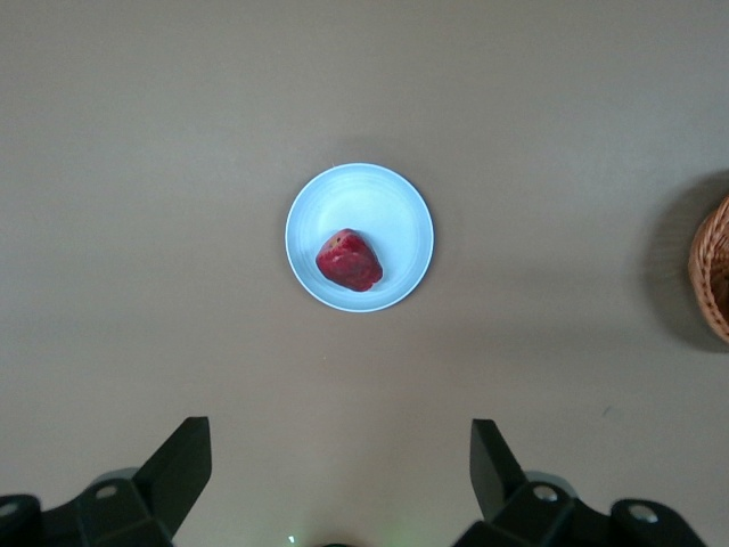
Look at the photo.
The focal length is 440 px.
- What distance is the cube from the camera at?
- Not in this picture.
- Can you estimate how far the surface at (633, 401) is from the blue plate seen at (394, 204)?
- 0.443 m.
